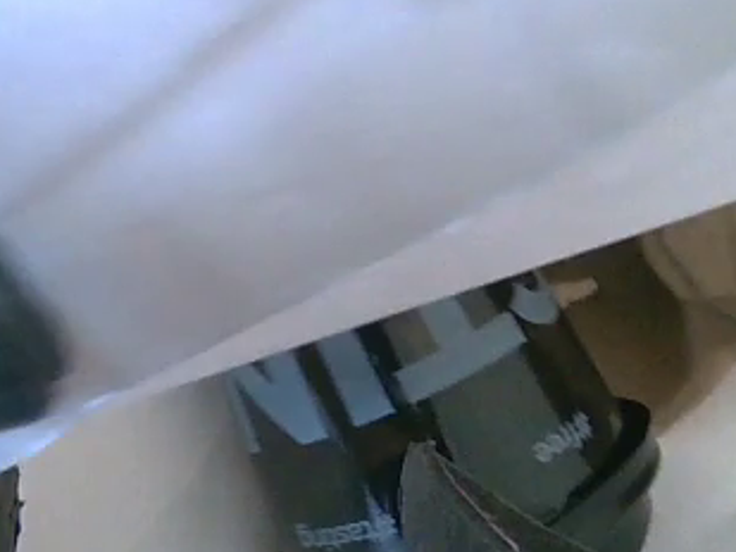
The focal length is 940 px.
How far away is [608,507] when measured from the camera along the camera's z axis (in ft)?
0.719

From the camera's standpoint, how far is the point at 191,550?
11.46 inches

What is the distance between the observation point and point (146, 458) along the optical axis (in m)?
0.301

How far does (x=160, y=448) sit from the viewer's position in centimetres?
30.2

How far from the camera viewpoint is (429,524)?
0.132 metres

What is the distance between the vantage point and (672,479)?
0.997ft

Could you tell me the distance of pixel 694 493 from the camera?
303 millimetres

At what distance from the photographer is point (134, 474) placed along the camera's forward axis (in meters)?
0.298

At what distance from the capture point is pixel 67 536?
0.954ft
